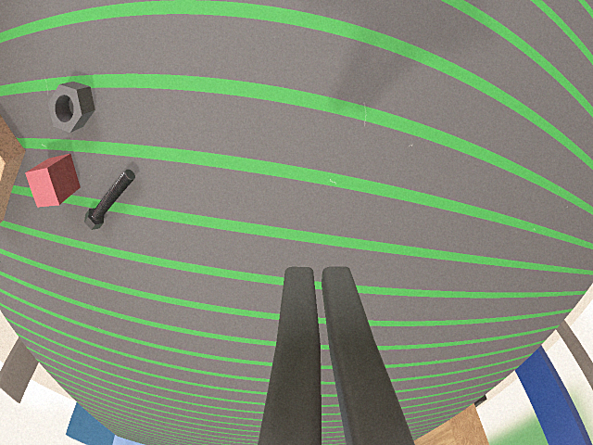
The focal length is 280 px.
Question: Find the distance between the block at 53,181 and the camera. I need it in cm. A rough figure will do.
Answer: The camera is 15 cm from the block at 53,181.

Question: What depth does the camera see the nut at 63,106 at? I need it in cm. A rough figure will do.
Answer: The camera is 14 cm from the nut at 63,106.

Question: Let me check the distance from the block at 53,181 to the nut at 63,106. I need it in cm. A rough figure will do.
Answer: Approximately 6 cm.

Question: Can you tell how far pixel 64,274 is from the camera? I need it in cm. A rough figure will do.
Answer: 23 cm, roughly.

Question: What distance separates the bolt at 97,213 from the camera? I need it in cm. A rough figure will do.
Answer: About 18 cm.

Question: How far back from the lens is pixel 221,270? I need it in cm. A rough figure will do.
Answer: Maybe 23 cm.

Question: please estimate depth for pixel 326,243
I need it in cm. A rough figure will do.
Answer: I'd estimate 22 cm.

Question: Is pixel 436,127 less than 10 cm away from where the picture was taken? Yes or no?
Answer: No.

